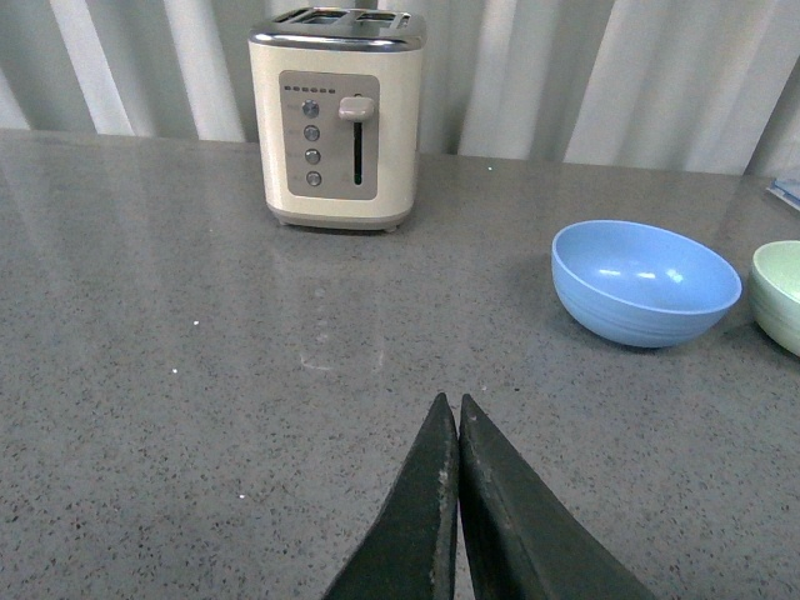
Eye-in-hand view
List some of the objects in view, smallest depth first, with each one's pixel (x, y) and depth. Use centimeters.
1. light green bowl: [774, 294], 35.3 cm
2. cream toaster: [336, 90], 41.2 cm
3. blue bowl: [628, 283], 41.8 cm
4. white curtain: [699, 85], 67.0 cm

